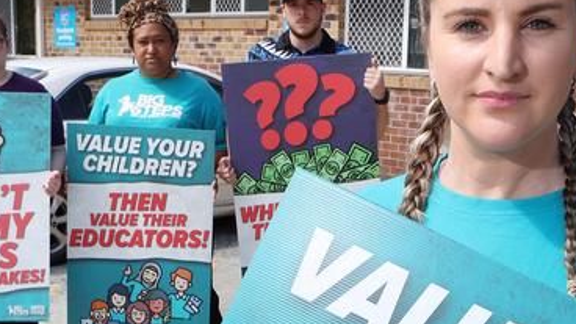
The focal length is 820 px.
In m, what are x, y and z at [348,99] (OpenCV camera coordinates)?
(0.28, -0.29, 3.75)

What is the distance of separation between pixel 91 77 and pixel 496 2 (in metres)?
5.63

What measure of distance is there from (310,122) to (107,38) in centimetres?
1033

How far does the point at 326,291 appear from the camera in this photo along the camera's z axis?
1.18m

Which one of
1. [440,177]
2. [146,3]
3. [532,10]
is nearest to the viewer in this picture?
[532,10]

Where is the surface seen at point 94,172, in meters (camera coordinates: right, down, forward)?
(-0.91, 0.05, 3.89)

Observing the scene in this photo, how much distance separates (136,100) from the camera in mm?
3958

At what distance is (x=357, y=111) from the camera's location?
376cm

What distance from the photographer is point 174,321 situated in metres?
3.93

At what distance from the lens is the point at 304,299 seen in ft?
3.93

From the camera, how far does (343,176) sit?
380cm

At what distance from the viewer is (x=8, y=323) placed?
386 cm

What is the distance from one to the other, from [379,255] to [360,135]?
8.67 ft

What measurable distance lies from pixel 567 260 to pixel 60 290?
516 centimetres

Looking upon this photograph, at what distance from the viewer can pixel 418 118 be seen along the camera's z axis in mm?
9309

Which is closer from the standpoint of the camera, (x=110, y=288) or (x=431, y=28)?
(x=431, y=28)

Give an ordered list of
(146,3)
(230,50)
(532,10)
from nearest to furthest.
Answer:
(532,10) → (146,3) → (230,50)

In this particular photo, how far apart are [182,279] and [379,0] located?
650 centimetres

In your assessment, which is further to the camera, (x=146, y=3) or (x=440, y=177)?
(x=146, y=3)

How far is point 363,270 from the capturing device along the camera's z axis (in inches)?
46.2

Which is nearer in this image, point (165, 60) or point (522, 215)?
point (522, 215)

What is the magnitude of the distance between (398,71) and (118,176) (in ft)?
20.1

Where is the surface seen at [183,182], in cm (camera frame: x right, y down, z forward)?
(-49, 10, 391)
